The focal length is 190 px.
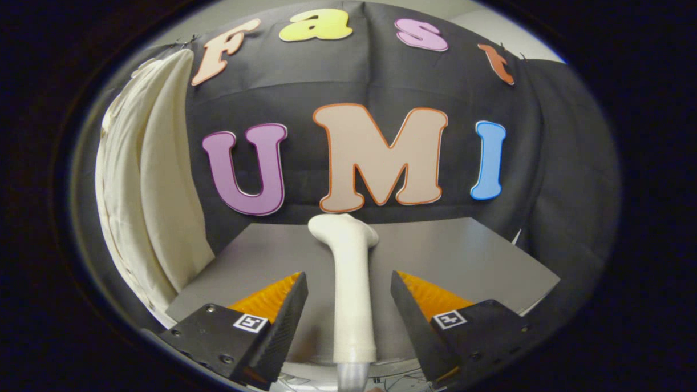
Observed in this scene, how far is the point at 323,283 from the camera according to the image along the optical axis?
0.209 metres

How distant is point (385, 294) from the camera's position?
187mm

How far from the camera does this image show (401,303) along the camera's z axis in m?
0.112

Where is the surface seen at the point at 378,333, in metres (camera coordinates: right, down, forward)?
(0.027, 0.149, 0.128)

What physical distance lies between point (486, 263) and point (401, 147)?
37.5 centimetres

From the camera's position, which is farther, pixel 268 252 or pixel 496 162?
pixel 496 162

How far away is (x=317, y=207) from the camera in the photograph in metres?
0.509

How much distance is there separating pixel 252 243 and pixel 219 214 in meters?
0.311

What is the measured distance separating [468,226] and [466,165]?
248 mm

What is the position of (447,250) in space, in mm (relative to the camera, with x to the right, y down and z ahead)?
(167, 104, 272)

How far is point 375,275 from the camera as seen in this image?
0.224m

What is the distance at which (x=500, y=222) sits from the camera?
0.566 meters

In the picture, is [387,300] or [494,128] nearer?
[387,300]

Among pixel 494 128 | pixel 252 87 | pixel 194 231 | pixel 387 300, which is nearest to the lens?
pixel 387 300

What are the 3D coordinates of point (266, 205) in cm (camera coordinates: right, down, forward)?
(-23.5, 3.1, 50.1)

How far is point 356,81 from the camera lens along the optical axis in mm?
405

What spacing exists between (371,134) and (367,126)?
26 millimetres

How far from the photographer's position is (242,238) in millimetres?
317

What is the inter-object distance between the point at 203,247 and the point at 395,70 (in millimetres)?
635

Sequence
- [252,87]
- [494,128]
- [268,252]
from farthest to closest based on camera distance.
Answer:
[494,128], [252,87], [268,252]

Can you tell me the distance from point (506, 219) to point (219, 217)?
1.075 metres

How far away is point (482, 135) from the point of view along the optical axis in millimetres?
459

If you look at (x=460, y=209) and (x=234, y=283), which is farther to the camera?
(x=460, y=209)
